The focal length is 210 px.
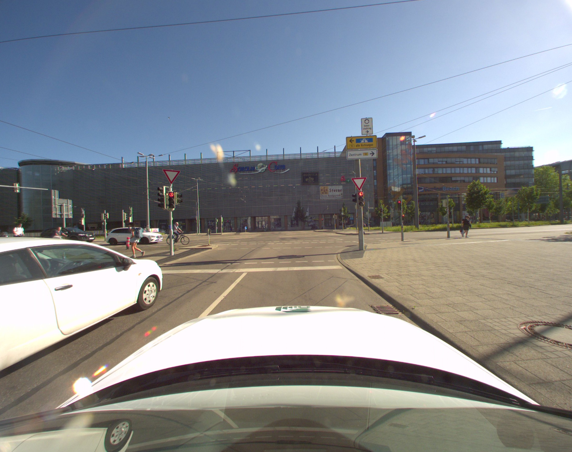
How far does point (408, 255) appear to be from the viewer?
8835 millimetres

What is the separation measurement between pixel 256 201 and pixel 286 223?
38.0 feet

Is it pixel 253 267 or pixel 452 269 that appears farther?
pixel 253 267

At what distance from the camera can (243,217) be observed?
223 feet

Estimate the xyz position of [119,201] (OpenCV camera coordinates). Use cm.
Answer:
(-5646, -753, 7065)

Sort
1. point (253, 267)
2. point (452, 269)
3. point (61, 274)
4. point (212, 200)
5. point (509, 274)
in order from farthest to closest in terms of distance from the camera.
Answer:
point (212, 200)
point (253, 267)
point (452, 269)
point (509, 274)
point (61, 274)

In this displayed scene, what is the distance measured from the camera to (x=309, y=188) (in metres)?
66.2

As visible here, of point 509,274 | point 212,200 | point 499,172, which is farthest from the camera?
point 499,172

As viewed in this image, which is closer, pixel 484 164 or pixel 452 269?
pixel 452 269

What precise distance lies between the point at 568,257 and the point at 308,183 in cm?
6091

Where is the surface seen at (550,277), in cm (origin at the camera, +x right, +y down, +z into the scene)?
(573, 115, 470)

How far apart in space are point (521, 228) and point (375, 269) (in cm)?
3172

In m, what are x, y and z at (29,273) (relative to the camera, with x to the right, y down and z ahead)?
(-2.76, 0.51, 2.26)

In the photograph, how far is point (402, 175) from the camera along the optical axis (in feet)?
222

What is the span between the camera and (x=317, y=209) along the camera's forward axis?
66.2 m

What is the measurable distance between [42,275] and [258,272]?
195 inches

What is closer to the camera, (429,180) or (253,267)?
(253,267)

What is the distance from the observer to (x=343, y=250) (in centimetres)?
1204

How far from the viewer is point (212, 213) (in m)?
67.9

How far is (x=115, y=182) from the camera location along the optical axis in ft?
228

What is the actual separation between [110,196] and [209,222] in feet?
111

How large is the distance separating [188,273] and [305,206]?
60.4 metres

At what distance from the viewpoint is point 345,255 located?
1027 centimetres
